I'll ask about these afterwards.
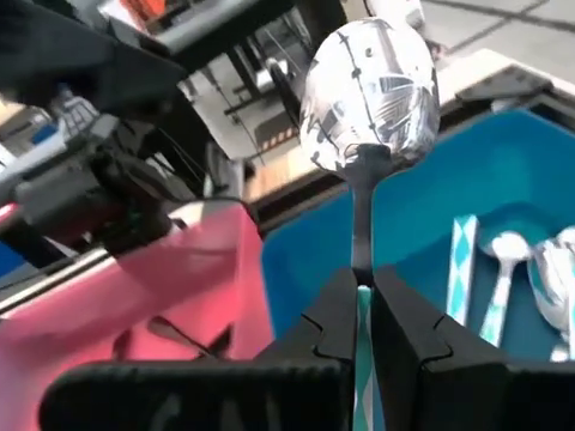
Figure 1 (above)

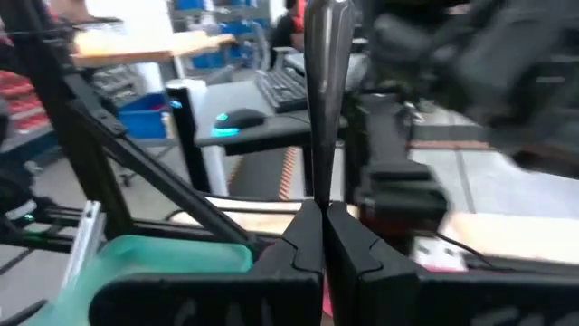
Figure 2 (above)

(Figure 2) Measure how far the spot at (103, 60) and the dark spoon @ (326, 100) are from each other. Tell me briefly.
It's about 2004 millimetres.
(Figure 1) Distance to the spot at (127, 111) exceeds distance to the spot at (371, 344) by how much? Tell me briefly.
It's 186 millimetres farther away.
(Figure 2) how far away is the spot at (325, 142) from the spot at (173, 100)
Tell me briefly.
Approximately 1186 millimetres.
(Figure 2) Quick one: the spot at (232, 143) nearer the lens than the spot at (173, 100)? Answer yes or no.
Yes
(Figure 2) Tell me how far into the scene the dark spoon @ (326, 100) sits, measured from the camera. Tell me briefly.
92 millimetres or so.
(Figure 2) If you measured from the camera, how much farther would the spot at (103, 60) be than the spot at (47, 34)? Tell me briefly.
The gap is 1389 millimetres.
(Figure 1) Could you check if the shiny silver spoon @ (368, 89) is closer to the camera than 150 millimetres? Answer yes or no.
Yes
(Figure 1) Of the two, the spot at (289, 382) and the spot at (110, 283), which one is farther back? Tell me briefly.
Probably the spot at (110, 283).
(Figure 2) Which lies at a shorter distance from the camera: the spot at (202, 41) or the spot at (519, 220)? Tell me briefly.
The spot at (519, 220) is in front.
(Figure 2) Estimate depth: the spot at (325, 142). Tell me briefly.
About 94 millimetres from the camera.
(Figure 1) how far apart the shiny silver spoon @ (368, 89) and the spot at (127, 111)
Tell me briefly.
Just about 221 millimetres.
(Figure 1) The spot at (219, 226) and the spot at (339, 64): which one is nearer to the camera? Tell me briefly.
The spot at (339, 64) is closer to the camera.
